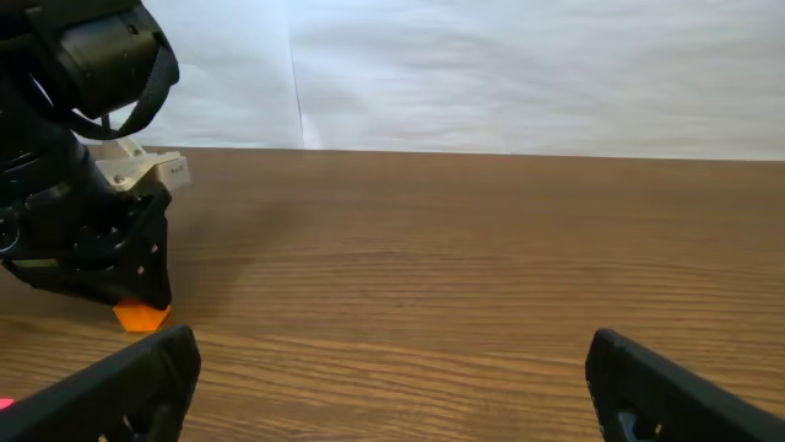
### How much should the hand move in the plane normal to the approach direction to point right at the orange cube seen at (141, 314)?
Move 0.204 metres left and 0.142 metres down.

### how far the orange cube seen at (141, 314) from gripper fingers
0.302 metres from the fingertips.

